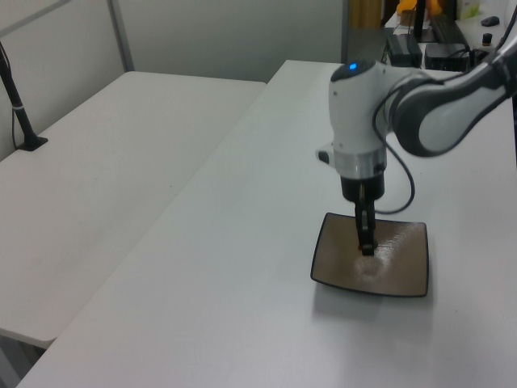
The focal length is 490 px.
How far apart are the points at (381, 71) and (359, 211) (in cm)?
24.2
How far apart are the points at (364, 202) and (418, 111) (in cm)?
21.1
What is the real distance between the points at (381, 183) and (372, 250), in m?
0.146
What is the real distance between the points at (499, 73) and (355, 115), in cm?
20.5
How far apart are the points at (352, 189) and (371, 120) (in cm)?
13.2
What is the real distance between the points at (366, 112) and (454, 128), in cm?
13.2
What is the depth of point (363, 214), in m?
0.860
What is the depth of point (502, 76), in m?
0.678
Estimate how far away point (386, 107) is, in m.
0.771
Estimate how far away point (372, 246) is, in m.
0.917
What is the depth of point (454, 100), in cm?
68.0
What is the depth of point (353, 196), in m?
0.851
